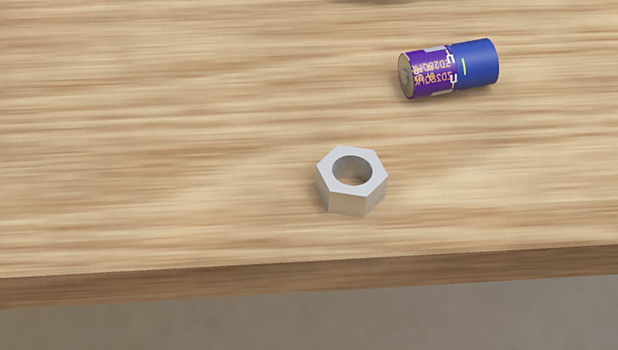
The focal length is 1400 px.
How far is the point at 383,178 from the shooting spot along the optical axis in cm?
70.7

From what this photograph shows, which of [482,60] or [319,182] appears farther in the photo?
[482,60]

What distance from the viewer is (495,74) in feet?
2.507

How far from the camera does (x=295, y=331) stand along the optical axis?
55.33 inches

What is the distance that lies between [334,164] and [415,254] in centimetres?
6.2

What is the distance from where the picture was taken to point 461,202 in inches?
28.44

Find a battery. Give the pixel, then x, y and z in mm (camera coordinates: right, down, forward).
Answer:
(448,68), at (75, -57, 755)

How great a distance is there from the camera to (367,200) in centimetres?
70.2

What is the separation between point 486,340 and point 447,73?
0.702 metres

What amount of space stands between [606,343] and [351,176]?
76.6cm

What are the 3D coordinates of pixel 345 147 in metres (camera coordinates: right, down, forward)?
(0.019, -0.014, 0.719)

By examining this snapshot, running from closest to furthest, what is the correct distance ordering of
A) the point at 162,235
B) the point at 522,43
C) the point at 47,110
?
1. the point at 162,235
2. the point at 47,110
3. the point at 522,43

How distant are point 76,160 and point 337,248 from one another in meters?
0.145

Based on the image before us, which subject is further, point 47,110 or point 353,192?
point 47,110

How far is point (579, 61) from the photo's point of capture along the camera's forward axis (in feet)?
2.618

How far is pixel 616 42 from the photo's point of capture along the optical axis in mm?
811

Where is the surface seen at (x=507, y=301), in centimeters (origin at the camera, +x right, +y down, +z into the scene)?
(20.6, 13.1, 144.7)

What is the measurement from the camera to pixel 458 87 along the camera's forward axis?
76.3cm
